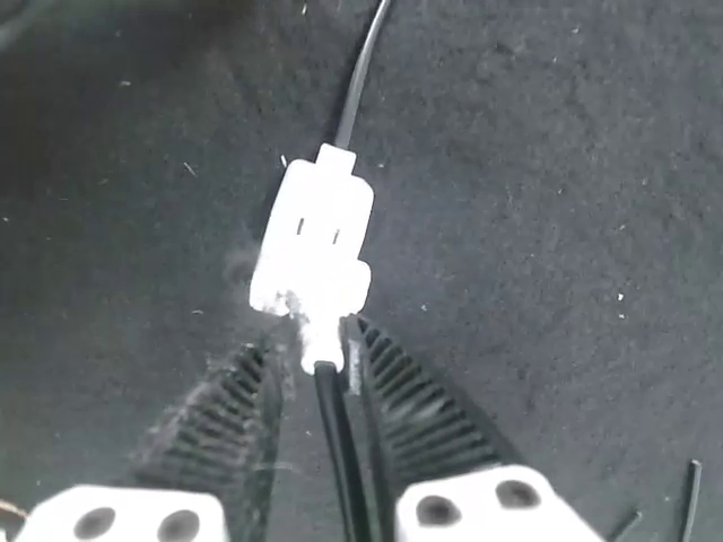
Question: What's farther from the viewpoint: the spot at pixel (46, 85) or the spot at pixel (107, 293)?
Answer: The spot at pixel (107, 293) is the more distant one.

Question: What's the depth to the spot at pixel (721, 96)?
Answer: Its depth is about 7.0 in.

Question: the spot at pixel (241, 358) or the spot at pixel (442, 243) nearer to camera
Answer: It looks like the spot at pixel (241, 358) is nearer.

Question: Estimate how far from the lens the spot at pixel (29, 175) is.
Answer: It's 6.3 in away.

Question: Looking at this photo, what's the depth of the spot at pixel (419, 190)?
Answer: Approximately 7.0 in.

